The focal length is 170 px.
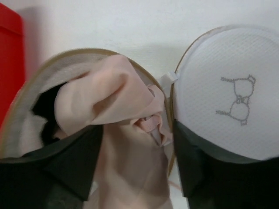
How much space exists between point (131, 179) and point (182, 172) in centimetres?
4.0

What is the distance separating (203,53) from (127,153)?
136mm

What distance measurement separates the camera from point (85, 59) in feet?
0.422

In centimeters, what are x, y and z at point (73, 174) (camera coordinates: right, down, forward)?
(-3.7, 3.7, 8.9)

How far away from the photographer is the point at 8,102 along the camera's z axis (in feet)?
0.821

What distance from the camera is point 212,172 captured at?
6.3cm

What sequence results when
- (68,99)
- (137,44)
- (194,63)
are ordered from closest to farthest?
(68,99), (194,63), (137,44)

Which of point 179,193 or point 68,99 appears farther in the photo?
point 179,193

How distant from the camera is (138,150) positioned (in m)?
0.121

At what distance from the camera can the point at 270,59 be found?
0.640 feet

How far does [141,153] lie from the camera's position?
121 millimetres

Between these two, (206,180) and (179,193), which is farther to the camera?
(179,193)

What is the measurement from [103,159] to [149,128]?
45 millimetres

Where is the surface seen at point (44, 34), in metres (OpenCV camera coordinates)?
(-0.167, -0.117, 0.287)

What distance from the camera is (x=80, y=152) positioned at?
9.9 cm

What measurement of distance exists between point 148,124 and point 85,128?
45 mm

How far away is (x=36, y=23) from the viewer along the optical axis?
0.292 m
